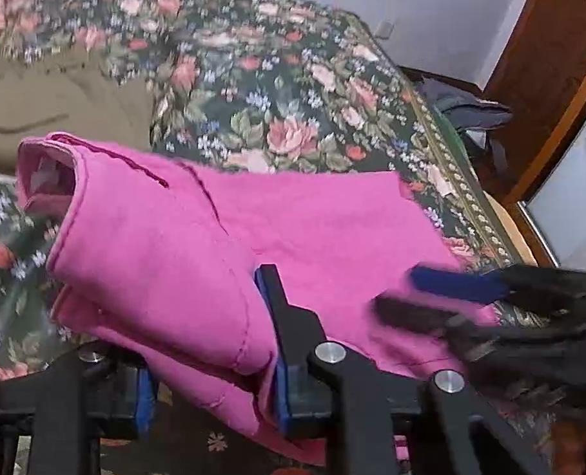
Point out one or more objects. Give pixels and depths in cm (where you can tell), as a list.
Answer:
- pink pants (185, 240)
- floral bedspread (263, 98): 44.4 cm

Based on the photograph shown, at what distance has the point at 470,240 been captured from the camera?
1.451ft

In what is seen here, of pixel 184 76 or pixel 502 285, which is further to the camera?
pixel 184 76

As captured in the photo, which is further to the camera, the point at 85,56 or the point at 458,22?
the point at 458,22

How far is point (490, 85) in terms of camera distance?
213.4 centimetres

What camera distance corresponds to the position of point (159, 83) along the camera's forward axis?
425 mm

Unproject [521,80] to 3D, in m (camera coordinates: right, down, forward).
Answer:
(1.380, -0.826, 1.904)

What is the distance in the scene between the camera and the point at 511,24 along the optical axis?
188.0 centimetres

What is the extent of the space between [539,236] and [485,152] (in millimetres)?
476

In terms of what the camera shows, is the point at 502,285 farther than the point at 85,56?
No

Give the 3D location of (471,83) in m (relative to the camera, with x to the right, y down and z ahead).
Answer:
(1.208, -0.928, 2.262)

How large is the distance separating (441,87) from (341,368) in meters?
1.802

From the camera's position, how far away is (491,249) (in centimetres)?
45.2

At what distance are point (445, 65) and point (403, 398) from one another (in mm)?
2442

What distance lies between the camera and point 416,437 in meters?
0.077

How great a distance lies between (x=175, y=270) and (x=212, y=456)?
5.01 inches

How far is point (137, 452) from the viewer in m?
0.161

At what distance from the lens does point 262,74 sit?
0.454 metres
